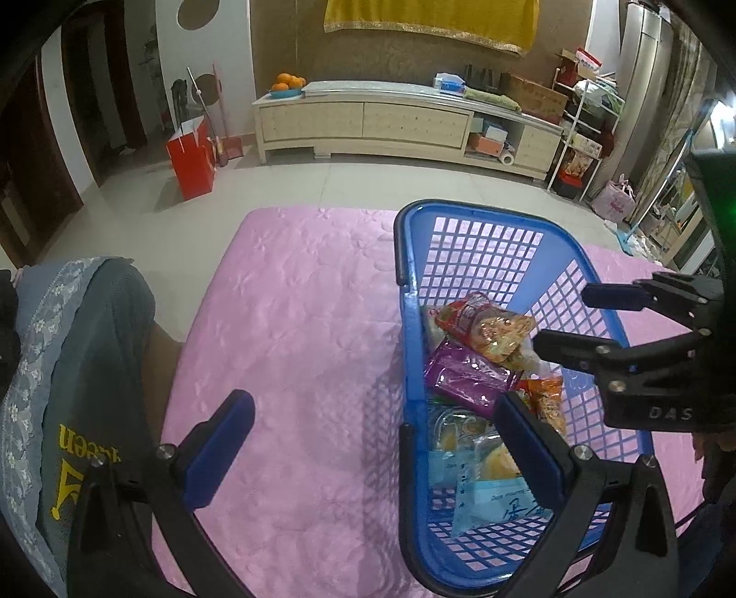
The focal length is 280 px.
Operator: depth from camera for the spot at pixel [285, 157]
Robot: 54.5 in.
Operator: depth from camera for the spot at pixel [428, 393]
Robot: 8.2 in.
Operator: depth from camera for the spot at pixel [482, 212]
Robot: 8.5 in.
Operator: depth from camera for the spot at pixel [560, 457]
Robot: 2.4 in.
